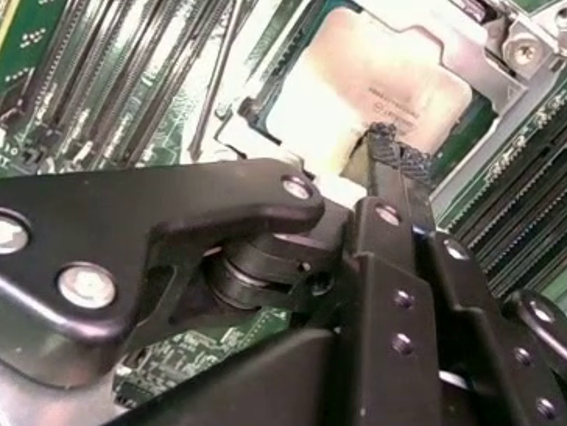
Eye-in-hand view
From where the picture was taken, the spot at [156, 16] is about 0.156 m away.
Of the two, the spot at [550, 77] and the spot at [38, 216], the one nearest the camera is the spot at [38, 216].
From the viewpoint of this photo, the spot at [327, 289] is 0.115 m away.
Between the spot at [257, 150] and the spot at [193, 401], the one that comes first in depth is the spot at [193, 401].
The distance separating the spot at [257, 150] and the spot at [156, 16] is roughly 0.042 m.
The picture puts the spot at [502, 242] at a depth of 0.182 m.
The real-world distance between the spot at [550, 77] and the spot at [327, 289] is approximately 0.088 m.
